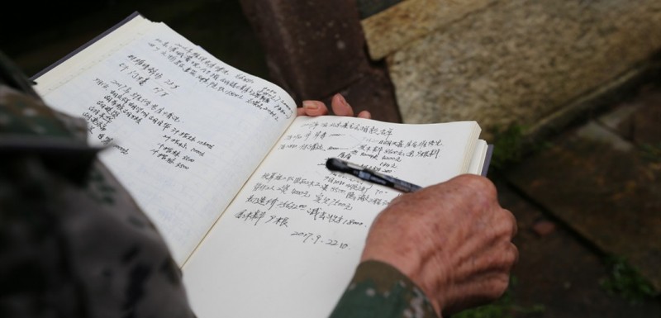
how wide the ballpoint pen seen at x=370, y=175 is?
about 0.011 meters
what is distance of the ballpoint pen seen at x=370, y=175 to the camera
about 0.871 meters
